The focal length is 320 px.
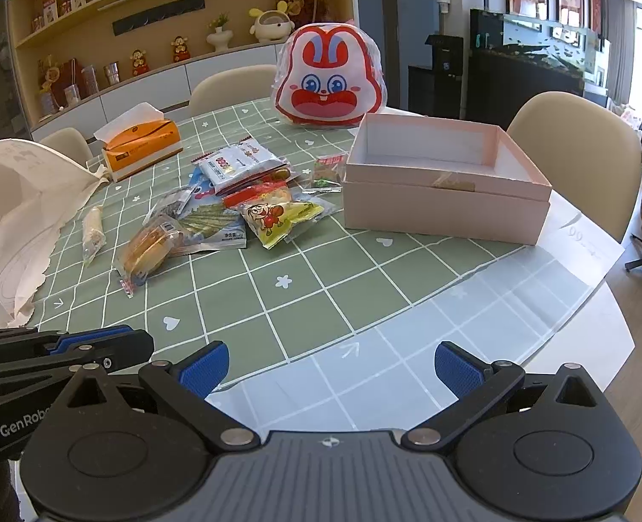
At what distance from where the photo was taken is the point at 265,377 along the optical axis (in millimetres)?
196

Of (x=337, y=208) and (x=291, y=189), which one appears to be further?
(x=291, y=189)

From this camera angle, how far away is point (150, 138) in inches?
20.32

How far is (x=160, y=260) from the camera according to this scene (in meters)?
0.281

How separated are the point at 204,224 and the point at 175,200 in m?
0.059

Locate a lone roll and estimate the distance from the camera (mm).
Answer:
(92,232), 330 mm

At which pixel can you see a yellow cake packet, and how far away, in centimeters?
[146, 246], 28.1 centimeters

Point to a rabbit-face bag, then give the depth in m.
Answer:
(331, 83), 0.513 m

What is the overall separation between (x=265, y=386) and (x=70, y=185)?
0.591 m

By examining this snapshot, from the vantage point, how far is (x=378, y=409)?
0.568ft

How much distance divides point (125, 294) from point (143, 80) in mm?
1306

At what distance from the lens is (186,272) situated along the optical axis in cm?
28.0

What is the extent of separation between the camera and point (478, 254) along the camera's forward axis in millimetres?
265

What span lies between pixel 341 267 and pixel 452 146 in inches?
10.81

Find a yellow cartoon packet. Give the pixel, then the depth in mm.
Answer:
(280, 221), 286 mm

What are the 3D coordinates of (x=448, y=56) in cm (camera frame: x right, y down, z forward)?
(94.7, -155.0, 188.8)

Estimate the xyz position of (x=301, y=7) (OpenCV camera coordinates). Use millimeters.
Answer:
(-117, -1357, 1291)

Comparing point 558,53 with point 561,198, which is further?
point 558,53

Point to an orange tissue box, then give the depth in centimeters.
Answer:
(142,146), 50.9 centimeters

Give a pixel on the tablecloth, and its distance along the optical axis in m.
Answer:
[285,295], 0.250 m

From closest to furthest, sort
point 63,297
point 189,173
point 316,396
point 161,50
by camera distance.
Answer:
1. point 316,396
2. point 63,297
3. point 189,173
4. point 161,50

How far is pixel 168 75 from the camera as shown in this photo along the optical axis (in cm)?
111.2

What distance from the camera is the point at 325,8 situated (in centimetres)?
132.0
